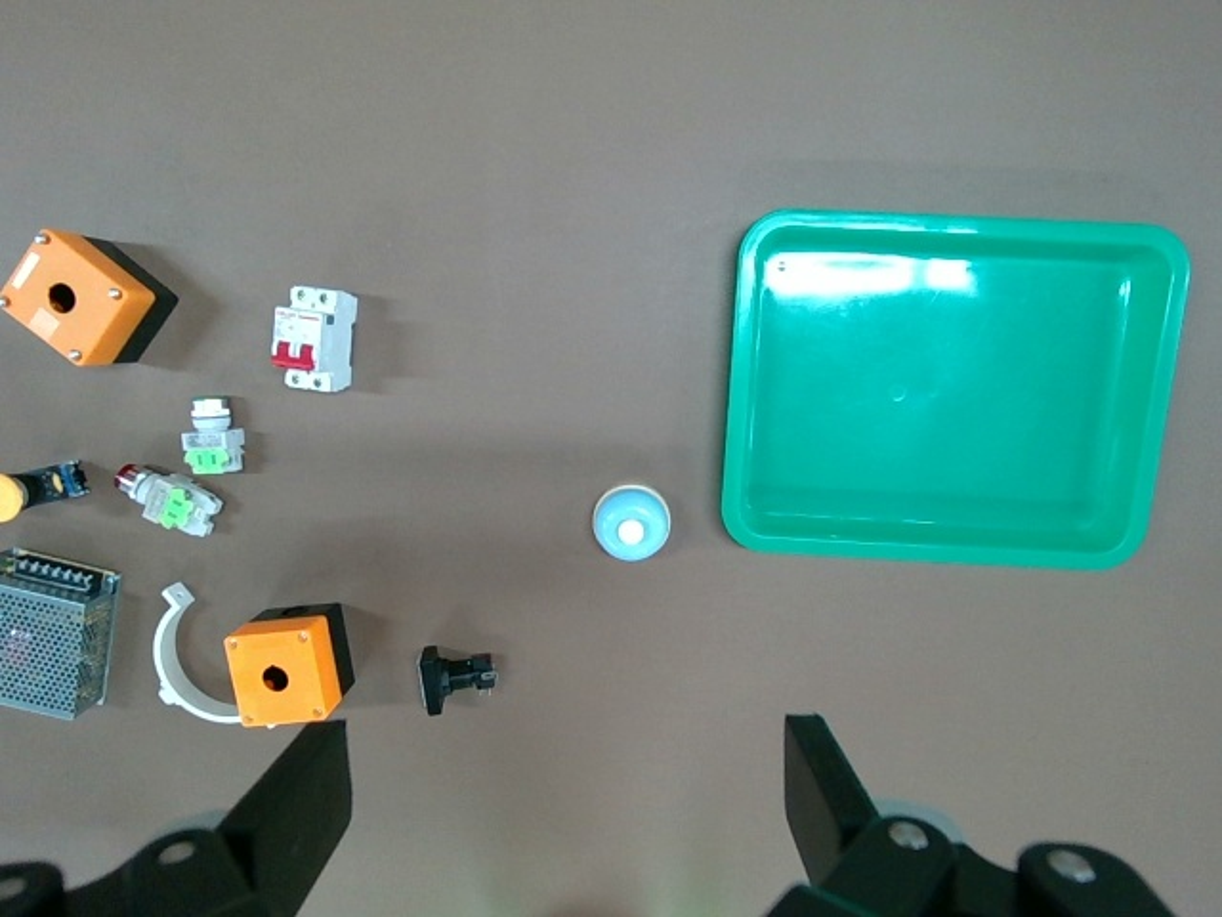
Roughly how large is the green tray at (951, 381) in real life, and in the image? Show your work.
Actual size ≈ 33.3 cm
Edges: (730, 376), (1167, 399)
Size in the image = sqrt((1167 - 730)^2 + (399 - 376)^2) = 438 px
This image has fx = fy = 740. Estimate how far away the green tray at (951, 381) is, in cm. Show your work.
Depth = focal length * actual size / size in the image = 740 * 33.3 / 438 = 56.3 cm
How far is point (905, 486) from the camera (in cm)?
60.3
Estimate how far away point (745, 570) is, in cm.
62.1
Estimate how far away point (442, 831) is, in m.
0.68
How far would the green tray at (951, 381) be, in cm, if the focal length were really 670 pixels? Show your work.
Depth = focal length * actual size / size in the image = 670 * 33.3 / 438 = 50.9 cm
